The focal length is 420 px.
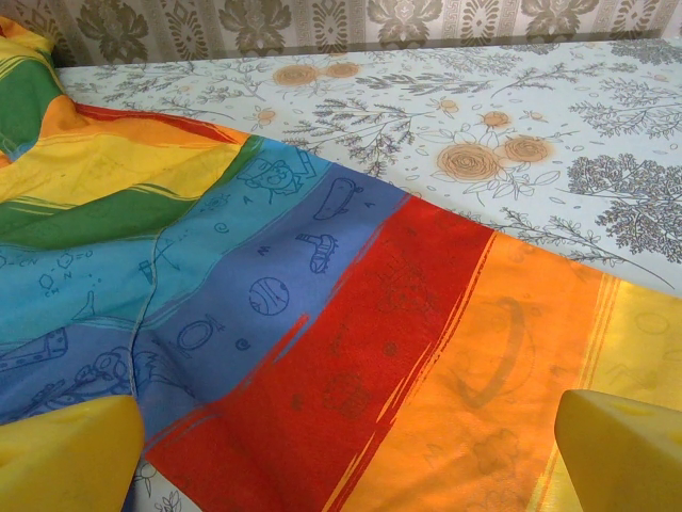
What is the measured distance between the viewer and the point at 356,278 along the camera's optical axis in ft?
0.665

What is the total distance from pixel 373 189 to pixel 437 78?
0.159 m

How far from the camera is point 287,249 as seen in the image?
0.208 m

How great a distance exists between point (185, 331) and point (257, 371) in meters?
0.038

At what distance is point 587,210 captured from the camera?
234mm

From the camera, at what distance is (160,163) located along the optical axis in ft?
0.872

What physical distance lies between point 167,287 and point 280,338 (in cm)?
5.9

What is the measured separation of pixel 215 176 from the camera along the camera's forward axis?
26.2 cm

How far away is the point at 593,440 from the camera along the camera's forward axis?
0.266ft

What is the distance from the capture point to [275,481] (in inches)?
5.91

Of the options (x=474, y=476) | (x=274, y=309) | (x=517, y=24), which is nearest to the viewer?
(x=474, y=476)

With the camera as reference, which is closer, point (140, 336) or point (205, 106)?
point (140, 336)

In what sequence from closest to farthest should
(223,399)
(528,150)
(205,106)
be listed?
(223,399)
(528,150)
(205,106)

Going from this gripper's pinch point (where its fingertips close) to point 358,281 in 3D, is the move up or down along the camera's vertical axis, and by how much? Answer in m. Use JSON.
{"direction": "up", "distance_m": 0.023}

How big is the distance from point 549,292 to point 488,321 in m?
0.036

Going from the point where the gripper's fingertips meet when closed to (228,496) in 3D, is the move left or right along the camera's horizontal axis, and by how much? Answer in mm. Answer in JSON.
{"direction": "left", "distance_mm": 38}

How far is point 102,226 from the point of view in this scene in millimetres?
223

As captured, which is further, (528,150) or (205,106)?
(205,106)

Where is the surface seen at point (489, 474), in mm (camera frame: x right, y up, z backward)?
(52, -78, -148)

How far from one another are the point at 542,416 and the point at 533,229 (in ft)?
0.345

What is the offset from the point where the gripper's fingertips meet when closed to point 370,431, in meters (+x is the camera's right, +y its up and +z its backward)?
(0.009, -0.032, -0.067)

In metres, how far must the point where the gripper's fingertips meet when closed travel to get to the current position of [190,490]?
0.072

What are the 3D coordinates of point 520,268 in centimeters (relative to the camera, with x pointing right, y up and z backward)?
(8.8, -0.6, -20.8)

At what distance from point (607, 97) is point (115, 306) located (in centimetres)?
35.7

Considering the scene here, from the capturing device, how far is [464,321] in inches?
7.43

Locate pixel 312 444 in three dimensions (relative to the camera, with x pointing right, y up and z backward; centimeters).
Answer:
(-1.2, -7.2, -15.8)

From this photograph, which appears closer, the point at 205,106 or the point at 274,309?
the point at 274,309
